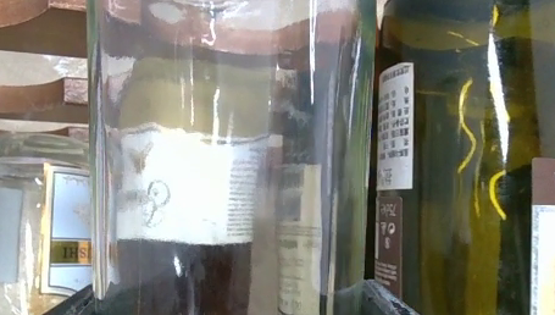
Estimate how far from the lens pixel (204, 72) is.
A. 13.3 centimeters
B. 8.1 centimeters
Answer: A. 13.3 centimeters
Estimate how far from the lens pixel (139, 188) is.
A. 13.0 centimeters
B. 6.8 centimeters
C. 3.5 centimeters
D. 24.9 centimeters
Answer: A. 13.0 centimeters
Estimate how far from the lens pixel (349, 307) is.
A. 24.0 centimeters
B. 13.7 centimeters
Answer: B. 13.7 centimeters
Estimate how far from the lens pixel (488, 45) is.
A. 71.4 centimeters
B. 17.8 centimeters
C. 28.2 centimeters
D. 44.9 centimeters
Answer: B. 17.8 centimeters
Estimate how far from the lens pixel (234, 171) is.
A. 13.4 centimeters
B. 7.9 centimeters
C. 22.8 centimeters
Answer: A. 13.4 centimeters
Estimate how far from the lens pixel (78, 14) is.
A. 12.3 centimeters
B. 6.2 centimeters
C. 17.3 centimeters
D. 8.7 centimeters
Answer: C. 17.3 centimeters
please estimate depth for pixel (247, 99)
A. 21.3 centimeters
B. 33.7 centimeters
C. 13.4 centimeters
Answer: C. 13.4 centimeters
